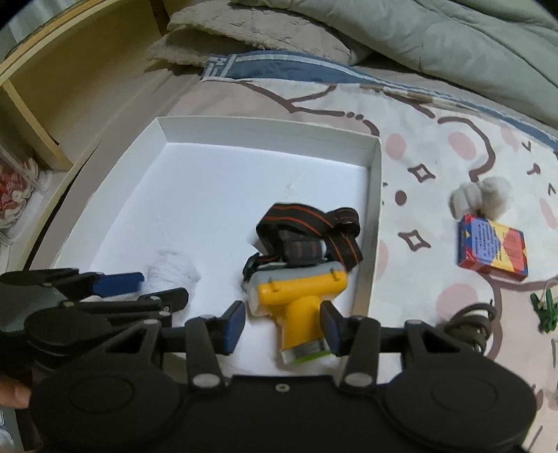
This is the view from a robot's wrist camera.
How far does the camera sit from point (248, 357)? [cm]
About 21.3 cm.
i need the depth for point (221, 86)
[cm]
About 40.5 cm.
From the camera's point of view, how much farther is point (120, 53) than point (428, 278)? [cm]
About 31.9 cm.
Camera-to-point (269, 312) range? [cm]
About 18.7 cm.
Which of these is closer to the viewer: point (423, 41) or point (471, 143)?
Point (471, 143).
